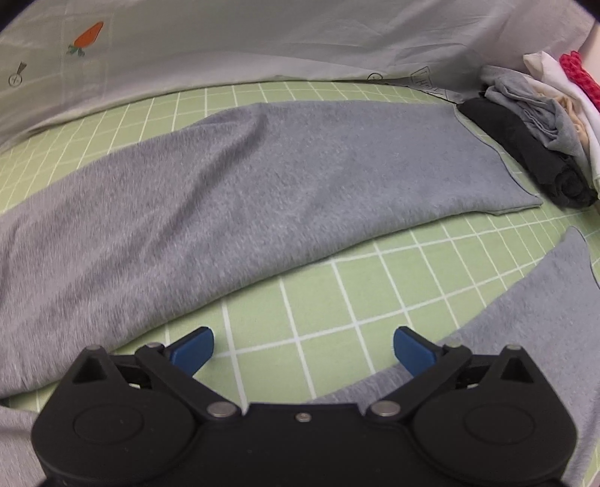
Query: What's the distance from my viewpoint to the grey trousers located at (262, 180)? Give it in centimetres. Leave out the unit.
Result: 22.8
Query: What's the distance to the point at (100, 92) from the camera position? Give it in centimetres. Leave out the unit.
Result: 27.4
Query: Checking: how far is the point at (127, 343) from my camera right now? Give it in centimetres. Leave out the unit.
Result: 14.1
Query: From the camera's viewpoint, is the point at (351, 235) closer in than the point at (478, 80)? Reply YES or NO.
Result: YES
